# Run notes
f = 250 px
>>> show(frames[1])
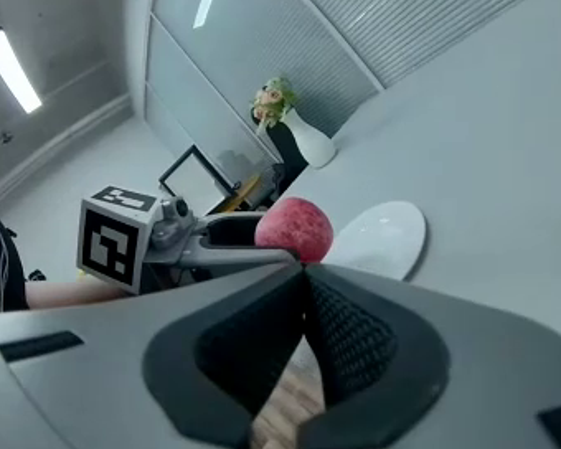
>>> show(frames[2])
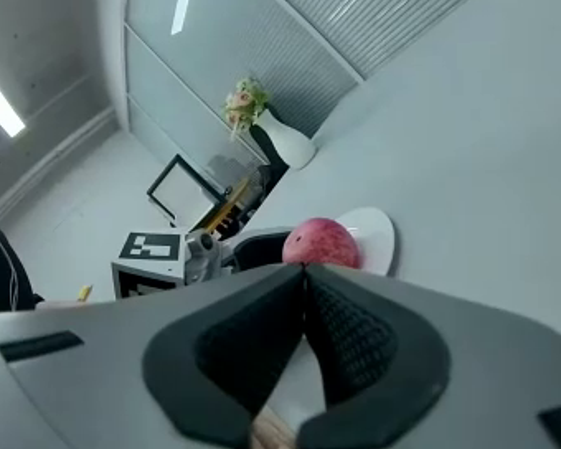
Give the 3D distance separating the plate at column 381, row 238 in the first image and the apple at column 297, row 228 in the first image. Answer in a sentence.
distance from the plate at column 381, row 238 in the first image to the apple at column 297, row 228 in the first image is roughly 0.136 m
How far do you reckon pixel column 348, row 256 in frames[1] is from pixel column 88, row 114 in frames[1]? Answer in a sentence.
Taking depth into account, pixel column 348, row 256 in frames[1] and pixel column 88, row 114 in frames[1] are 4.485 m apart.
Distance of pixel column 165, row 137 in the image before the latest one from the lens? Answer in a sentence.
Pixel column 165, row 137 in the image before the latest one appears at a camera distance of 3.489 m.
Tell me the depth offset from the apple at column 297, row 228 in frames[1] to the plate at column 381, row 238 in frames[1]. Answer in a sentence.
Subtracting the depth of the apple at column 297, row 228 in frames[1] from that of the plate at column 381, row 238 in frames[1] gives 0.079 m.
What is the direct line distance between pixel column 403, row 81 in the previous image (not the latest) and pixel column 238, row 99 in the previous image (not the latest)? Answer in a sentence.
Going straight from pixel column 403, row 81 in the previous image (not the latest) to pixel column 238, row 99 in the previous image (not the latest) covers 1.294 m.
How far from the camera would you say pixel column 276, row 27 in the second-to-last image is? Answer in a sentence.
Pixel column 276, row 27 in the second-to-last image sits 1.033 m from the camera.
